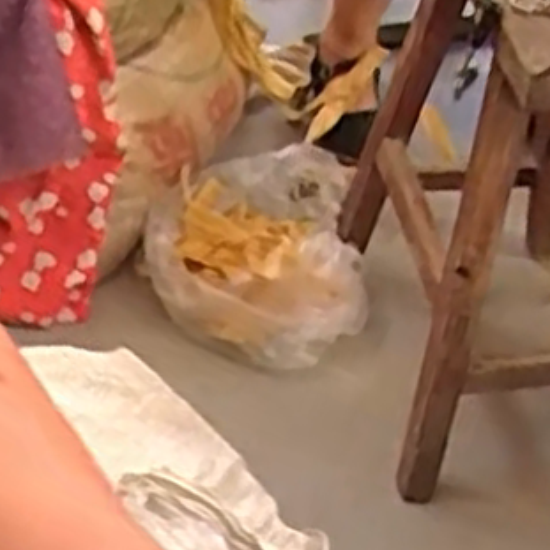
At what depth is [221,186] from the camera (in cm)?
135.5

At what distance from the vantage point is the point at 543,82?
834mm

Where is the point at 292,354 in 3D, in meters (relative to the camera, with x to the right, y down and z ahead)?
(0.018, 0.081, 1.209)

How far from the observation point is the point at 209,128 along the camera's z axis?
1332mm

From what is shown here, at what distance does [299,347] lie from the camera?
1208 mm

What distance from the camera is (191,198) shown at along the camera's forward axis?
1.320 m

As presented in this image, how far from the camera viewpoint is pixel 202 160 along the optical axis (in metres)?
1.329

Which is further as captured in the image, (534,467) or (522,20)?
(534,467)

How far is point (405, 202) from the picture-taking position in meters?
1.124

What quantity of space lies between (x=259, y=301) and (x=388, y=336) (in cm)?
15.8

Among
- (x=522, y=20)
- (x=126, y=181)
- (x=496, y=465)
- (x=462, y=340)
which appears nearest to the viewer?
(x=522, y=20)

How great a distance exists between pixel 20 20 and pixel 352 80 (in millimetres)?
508

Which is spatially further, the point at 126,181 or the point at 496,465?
the point at 126,181

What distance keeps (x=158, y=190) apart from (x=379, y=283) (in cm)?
25.9

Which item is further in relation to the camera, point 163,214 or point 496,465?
point 163,214

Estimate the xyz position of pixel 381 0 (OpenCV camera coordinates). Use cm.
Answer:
(12.4, -31.6, 141.3)

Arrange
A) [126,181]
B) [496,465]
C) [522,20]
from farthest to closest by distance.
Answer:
1. [126,181]
2. [496,465]
3. [522,20]

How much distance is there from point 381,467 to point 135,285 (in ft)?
1.112

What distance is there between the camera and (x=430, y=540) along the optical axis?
41.59 inches

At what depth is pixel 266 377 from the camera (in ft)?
4.036

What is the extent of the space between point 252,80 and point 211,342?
0.405 metres

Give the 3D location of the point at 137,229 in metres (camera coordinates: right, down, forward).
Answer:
(-0.147, -0.048, 1.307)
